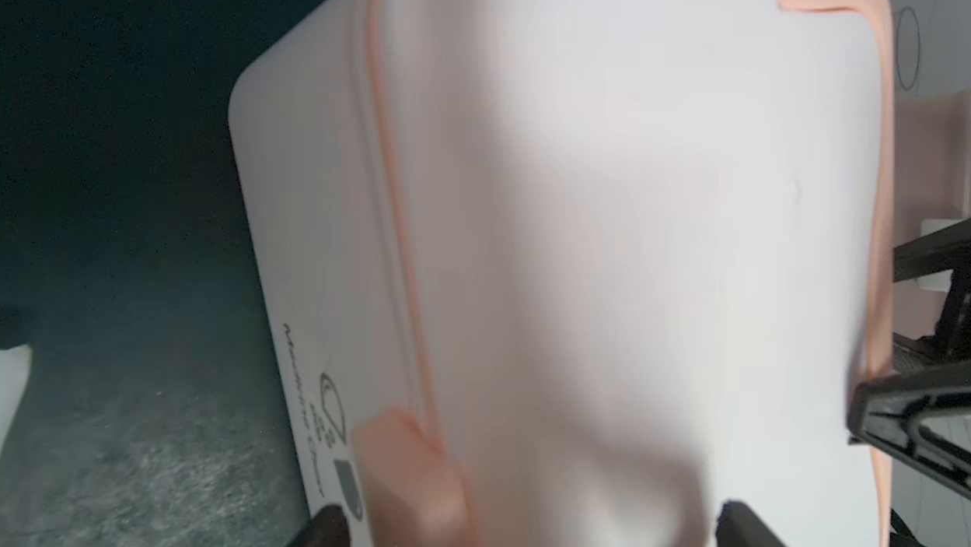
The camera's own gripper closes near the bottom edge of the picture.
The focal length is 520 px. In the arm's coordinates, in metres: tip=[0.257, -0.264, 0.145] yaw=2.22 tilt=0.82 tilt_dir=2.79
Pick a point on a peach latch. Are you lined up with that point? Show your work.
Peach latch: pixel (414, 497)
Spot straight below the gripper: (534, 543)
Gap right in the picture ~ -0.020 m
Gap up in the picture ~ 0.012 m
Picture right, in the arm's axes = (cos(yaw), sin(yaw)) = (cos(2.22), sin(2.22)) = (-0.605, 0.797)
Picture up, in the arm's axes = (-sin(yaw), cos(yaw)) = (-0.797, -0.605)
Move = gap right * picture right + gap up * picture up = -0.020 * (-0.605, 0.797) + 0.012 * (-0.797, -0.605) = (0.003, -0.023) m
Goal = tip + move = (0.257, -0.264) + (0.003, -0.023) = (0.260, -0.287) m
Length of the move = sqrt(0.003**2 + (-0.023)**2) = 0.023 m
Lined up (within 0.02 m)? 0.023 >= 0.02, so no
